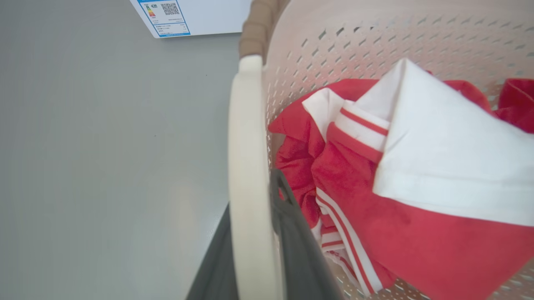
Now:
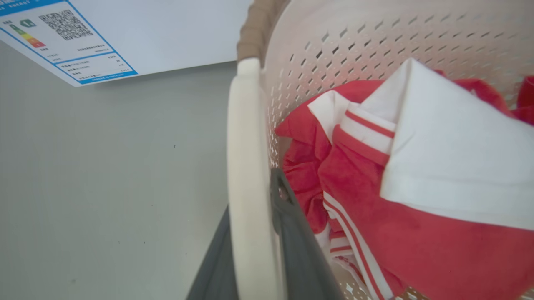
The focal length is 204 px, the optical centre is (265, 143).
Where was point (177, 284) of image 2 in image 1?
[207, 138]
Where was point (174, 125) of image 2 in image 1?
[206, 64]
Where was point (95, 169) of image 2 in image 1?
[163, 83]
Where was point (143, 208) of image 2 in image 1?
[190, 104]
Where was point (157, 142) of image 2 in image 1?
[197, 72]
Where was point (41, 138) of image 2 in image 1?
[127, 65]
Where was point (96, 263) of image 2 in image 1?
[165, 128]
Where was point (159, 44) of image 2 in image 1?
[207, 22]
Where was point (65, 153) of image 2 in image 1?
[144, 74]
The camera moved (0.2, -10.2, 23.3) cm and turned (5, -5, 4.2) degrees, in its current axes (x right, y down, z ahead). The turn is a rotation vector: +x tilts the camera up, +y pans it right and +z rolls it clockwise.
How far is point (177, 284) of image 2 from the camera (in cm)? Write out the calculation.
Match in image 1: (207, 138)
Lens distortion: small
With the camera's turn undone = (207, 138) rotated by (-5, 5, -4.2) degrees = (226, 159)
Disparity in y = 159 − 284 = -125 px
Pixels from centre = 159 − 143 = 16 px
Depth = (focal length × move down − pixels from centre × move ahead) ÷ disparity = (204 × (-10.2) − 16 × 23.3) ÷ (-125) = (-2080.8 − 372.8) ÷ (-125) = -2453.6 ÷ (-125) = 19.6 cm
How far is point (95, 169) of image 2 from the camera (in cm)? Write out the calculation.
Match in image 1: (163, 83)
Lens distortion: too large to triangulate
Depth by eye ≈ 21.9 cm
